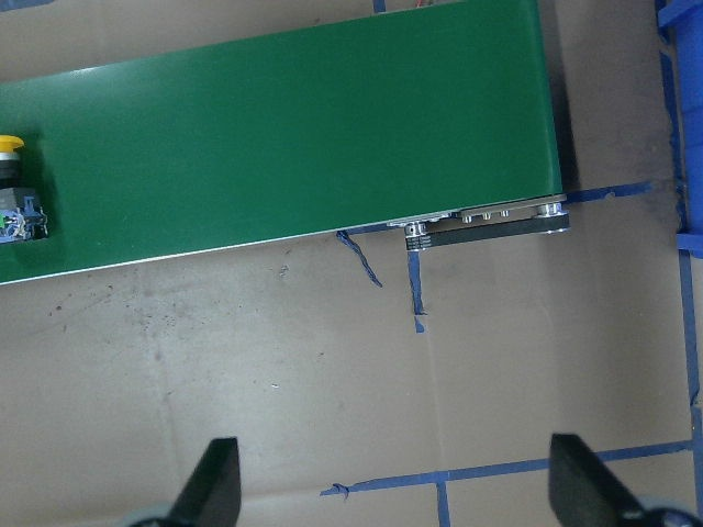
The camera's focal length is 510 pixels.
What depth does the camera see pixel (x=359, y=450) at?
47.6 cm
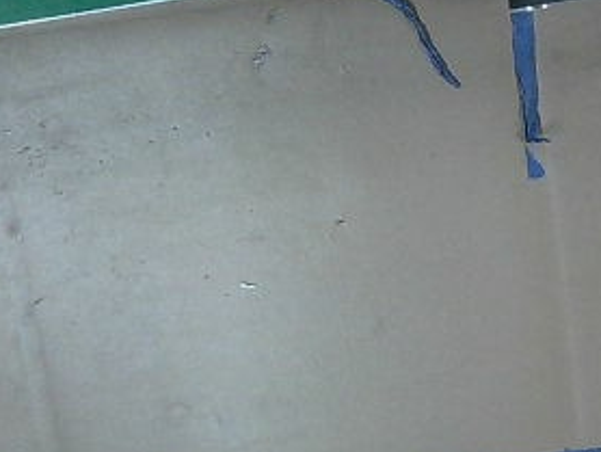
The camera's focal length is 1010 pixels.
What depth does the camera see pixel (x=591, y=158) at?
44.4 cm
